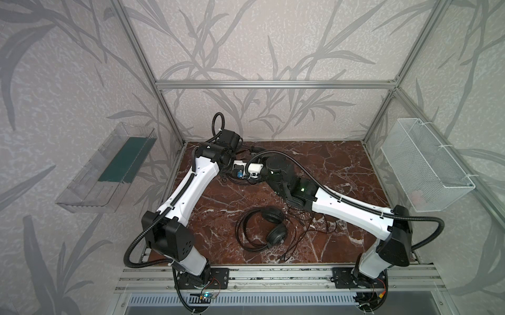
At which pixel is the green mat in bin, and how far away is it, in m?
(133, 153), 0.678 m
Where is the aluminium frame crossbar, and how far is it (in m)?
(161, 85), 0.956 m
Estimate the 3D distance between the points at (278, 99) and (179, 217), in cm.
81.5
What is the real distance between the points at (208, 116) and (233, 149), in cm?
57.9
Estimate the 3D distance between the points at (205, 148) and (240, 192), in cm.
49.5
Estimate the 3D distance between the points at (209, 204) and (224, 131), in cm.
47.8
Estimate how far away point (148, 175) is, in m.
0.946
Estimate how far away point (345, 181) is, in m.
1.050
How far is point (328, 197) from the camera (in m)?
0.498
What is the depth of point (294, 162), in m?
0.512
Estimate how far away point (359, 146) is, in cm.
121.7
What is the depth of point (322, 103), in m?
1.076
